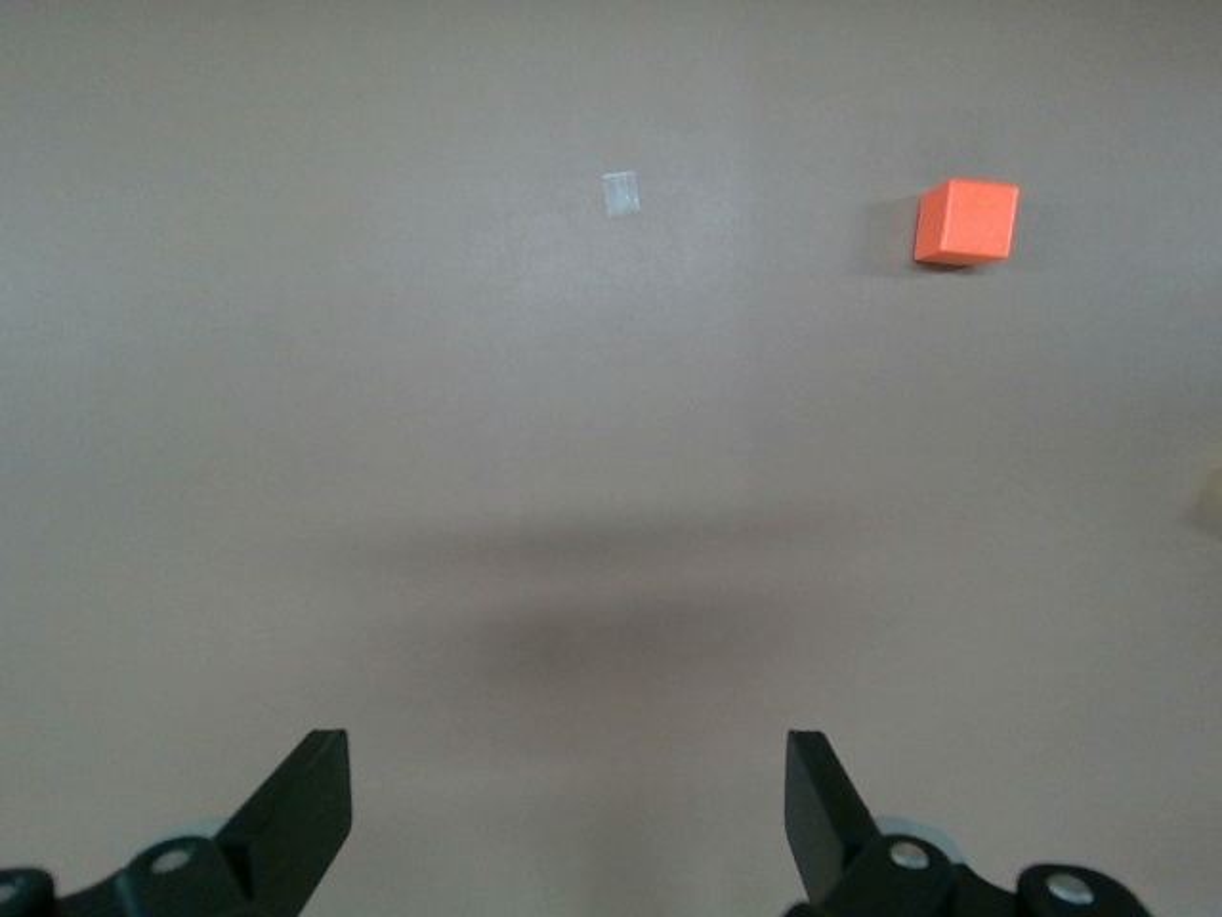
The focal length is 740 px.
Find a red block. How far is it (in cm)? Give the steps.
Position in the image: (965, 228)
Edge pixels: (918, 217), (1013, 229)
Size in pixels = √((1013 - 918)² + (229 - 217)²) = 96 px
Real size ≈ 6.4 cm
Depth = focal length × real size / size in pixels = 740 × 6.4 / 96 = 49.3 cm
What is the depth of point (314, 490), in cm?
57.2
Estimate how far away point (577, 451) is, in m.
0.573
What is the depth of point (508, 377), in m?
0.563
